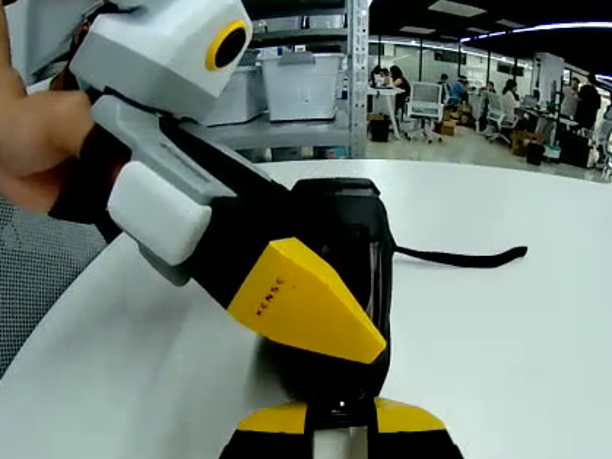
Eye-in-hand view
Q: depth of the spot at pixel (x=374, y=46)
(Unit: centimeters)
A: 507.8 cm.
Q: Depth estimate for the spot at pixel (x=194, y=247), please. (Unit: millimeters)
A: 87 mm.
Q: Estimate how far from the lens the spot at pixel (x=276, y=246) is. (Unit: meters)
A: 0.085 m.
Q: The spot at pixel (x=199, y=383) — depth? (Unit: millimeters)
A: 142 mm.
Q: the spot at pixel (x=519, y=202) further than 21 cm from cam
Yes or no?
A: Yes.
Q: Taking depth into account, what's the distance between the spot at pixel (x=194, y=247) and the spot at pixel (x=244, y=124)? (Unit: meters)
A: 1.175 m.
